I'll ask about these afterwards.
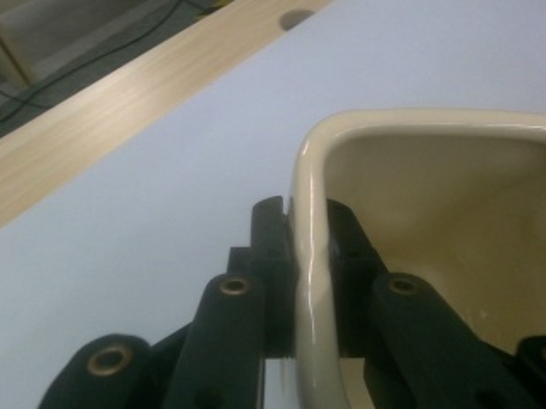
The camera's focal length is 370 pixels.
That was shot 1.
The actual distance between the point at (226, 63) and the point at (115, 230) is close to 20.7 cm.
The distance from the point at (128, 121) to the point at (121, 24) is 141.4 cm.
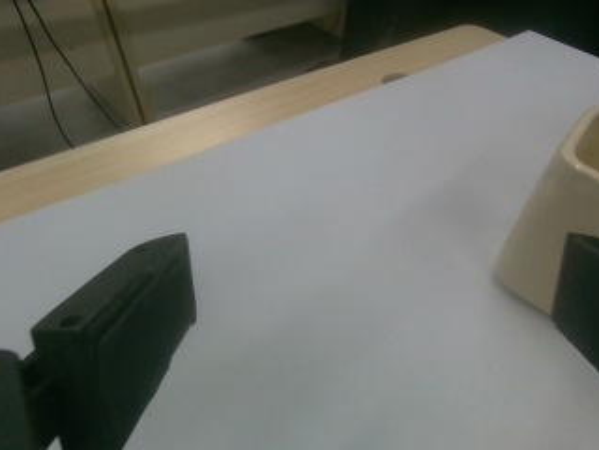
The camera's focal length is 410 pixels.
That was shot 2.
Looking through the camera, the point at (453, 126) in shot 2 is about 39.9 cm away.
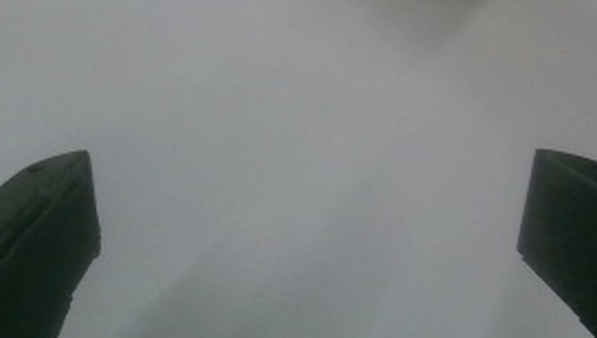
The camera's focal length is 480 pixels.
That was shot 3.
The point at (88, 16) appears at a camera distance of 19.3 cm.
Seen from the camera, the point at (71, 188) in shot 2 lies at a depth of 37.0 cm.
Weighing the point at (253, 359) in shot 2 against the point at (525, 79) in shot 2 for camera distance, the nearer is the point at (253, 359) in shot 2.
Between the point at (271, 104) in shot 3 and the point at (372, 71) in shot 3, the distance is 4.6 cm.
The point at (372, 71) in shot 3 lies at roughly 19.4 cm from the camera.
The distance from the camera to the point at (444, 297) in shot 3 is 14.0 cm.
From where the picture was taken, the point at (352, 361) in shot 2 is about 23.3 cm away.
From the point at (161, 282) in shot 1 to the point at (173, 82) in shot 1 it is 20.6 cm.
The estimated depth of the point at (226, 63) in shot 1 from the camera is 36.2 cm.
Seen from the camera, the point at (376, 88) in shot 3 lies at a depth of 18.8 cm.
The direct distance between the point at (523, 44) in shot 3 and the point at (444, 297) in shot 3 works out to 13.3 cm.
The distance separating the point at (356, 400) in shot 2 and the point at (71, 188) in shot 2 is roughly 30.3 cm.
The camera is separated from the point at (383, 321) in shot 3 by 13.3 cm.
